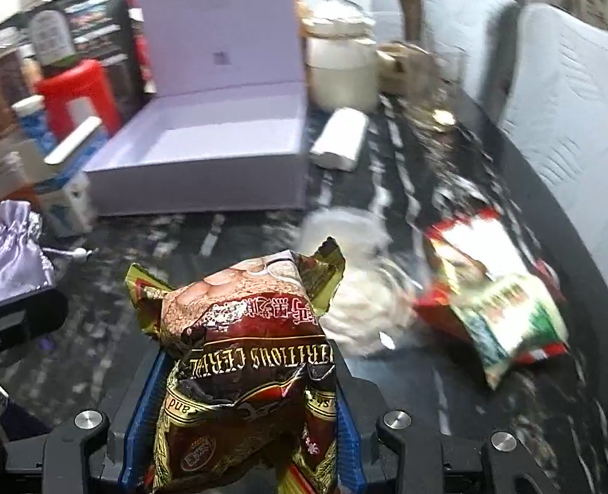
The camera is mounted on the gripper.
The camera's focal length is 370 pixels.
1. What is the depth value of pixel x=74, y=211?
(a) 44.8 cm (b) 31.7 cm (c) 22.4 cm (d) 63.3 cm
b
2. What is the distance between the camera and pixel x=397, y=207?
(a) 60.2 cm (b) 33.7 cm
b
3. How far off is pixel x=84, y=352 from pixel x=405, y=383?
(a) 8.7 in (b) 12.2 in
a
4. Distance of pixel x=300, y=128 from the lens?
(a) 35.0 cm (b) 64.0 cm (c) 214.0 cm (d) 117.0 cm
a
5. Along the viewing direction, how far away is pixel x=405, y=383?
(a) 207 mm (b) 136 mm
a
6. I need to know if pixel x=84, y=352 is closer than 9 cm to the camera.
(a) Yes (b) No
b
